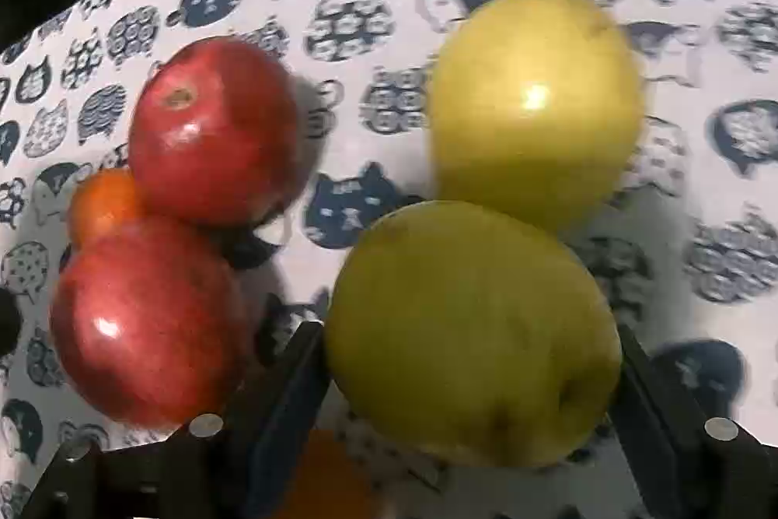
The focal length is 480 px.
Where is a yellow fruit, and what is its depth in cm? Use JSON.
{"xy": [536, 85], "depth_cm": 12.0}
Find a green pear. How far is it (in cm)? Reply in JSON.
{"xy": [472, 338], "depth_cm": 8.0}
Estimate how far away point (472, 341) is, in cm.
8.0
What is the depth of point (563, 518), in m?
0.13
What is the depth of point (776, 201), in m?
0.15
